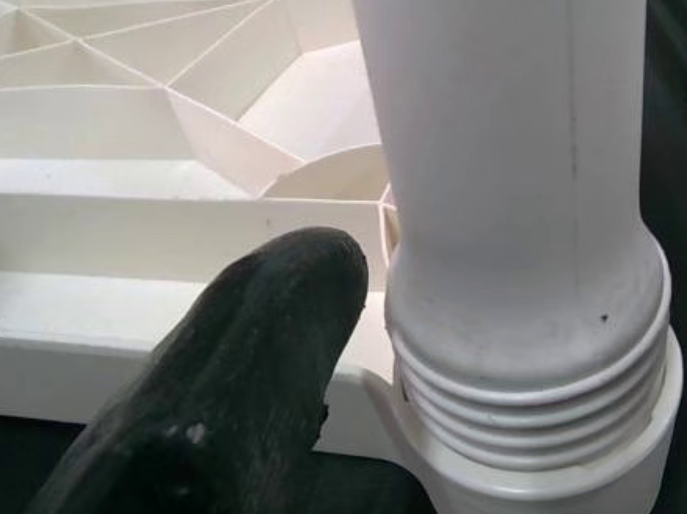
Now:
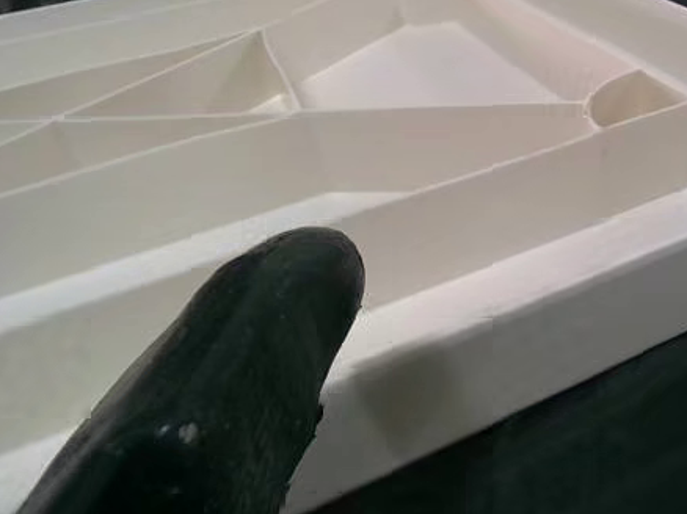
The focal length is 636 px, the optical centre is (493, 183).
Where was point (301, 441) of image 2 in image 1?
on the gripper
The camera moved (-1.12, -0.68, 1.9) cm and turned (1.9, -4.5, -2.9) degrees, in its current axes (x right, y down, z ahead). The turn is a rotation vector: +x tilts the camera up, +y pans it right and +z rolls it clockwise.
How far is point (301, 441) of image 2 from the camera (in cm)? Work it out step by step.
Match in image 1: it moves with the camera, so can't triangulate
Depth ≈ 7.6 cm
